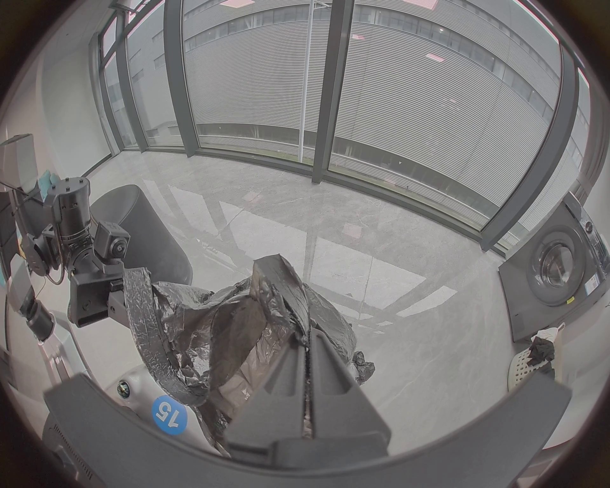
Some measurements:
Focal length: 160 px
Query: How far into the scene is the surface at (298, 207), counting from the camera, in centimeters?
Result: 102.4 cm
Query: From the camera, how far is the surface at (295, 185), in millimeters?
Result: 1195 mm
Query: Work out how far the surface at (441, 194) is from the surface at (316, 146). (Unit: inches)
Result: 37.6 in
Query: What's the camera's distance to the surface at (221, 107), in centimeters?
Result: 113.2 cm
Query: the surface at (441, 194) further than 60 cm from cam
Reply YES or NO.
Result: YES
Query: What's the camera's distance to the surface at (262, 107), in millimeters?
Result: 1038 mm
